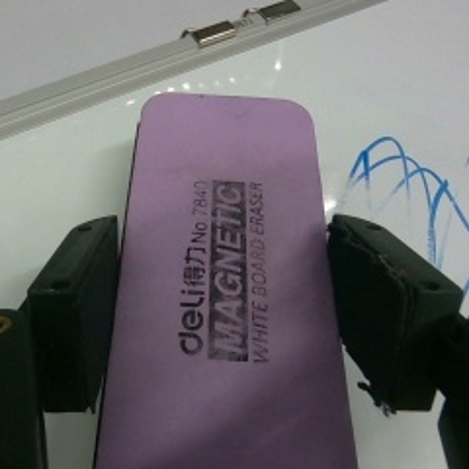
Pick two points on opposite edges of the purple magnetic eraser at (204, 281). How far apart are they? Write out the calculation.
Physical span: about 4.2 cm
Opposite edges: (120, 281), (329, 281)
Apparent span = 329 - 120 = 209 px
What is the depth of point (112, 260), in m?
0.085
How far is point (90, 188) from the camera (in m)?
0.141
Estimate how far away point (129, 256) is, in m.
0.086
